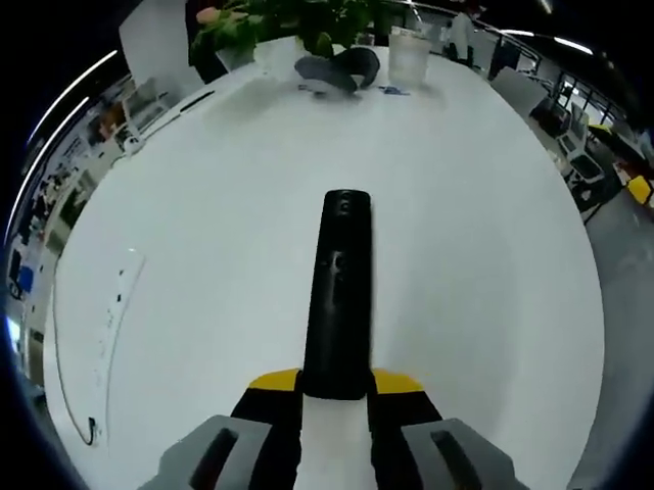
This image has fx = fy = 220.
<question>What's the spatial distance between the remote control at [340, 291] and the smooth white tabletop at [480, 265] in centimeters? Tell me briefly.</question>
<answer>Roughly 12.6 centimeters in a straight line.</answer>
<question>Depth estimate for the smooth white tabletop at [480, 265], please. Report lengths in centimeters. Tell me briefly.</question>
<answer>It's 16.0 centimeters away.</answer>
<question>Compare the depth of the point at [215, 138] and the remote control at [340, 291]; which is closer to the camera? Tell me briefly.</question>
<answer>I'd say the remote control at [340, 291].</answer>
<question>Roughly how much farther back than the point at [359, 418] is the point at [334, 193] in centimeters? Tell me briefly.</question>
<answer>5.7 centimeters more distance.</answer>
<question>Give me the depth of the point at [369, 100]. Report lengths in centimeters. Tell me briefly.</question>
<answer>Depth: 29.2 centimeters.</answer>
<question>Work out whether the point at [406, 128] or the point at [222, 385] is the more distant one. Tell me briefly.</question>
<answer>The point at [406, 128].</answer>
<question>Estimate depth: the point at [311, 432]. Report lengths in centimeters. Tell me briefly.</question>
<answer>Looks like 11.3 centimeters.</answer>
